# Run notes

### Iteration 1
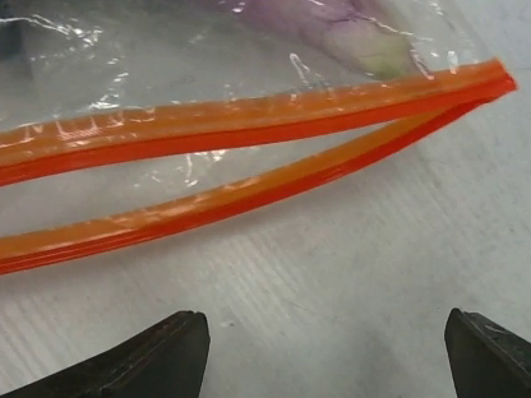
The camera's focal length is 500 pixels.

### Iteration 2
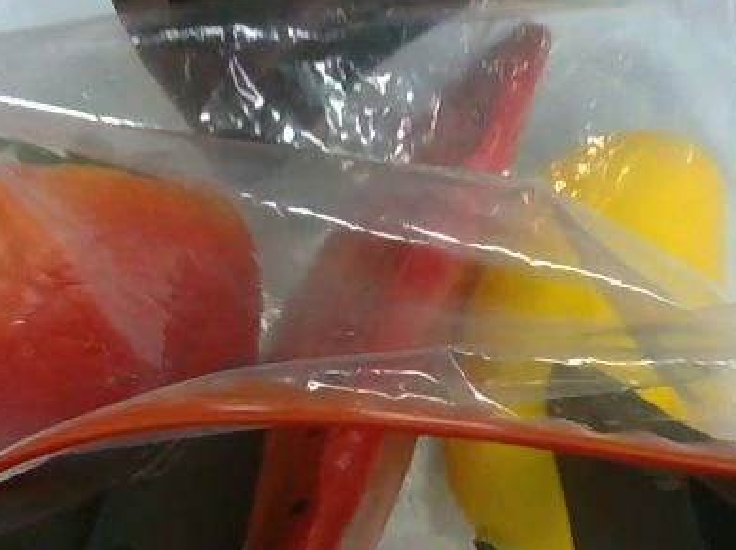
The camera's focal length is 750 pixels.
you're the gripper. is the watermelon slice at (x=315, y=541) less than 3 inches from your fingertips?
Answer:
yep
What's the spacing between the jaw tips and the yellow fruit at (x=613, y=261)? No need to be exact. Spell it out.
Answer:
two inches
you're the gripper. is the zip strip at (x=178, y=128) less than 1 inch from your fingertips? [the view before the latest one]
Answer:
nope
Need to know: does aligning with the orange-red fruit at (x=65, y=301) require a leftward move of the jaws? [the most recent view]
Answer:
yep
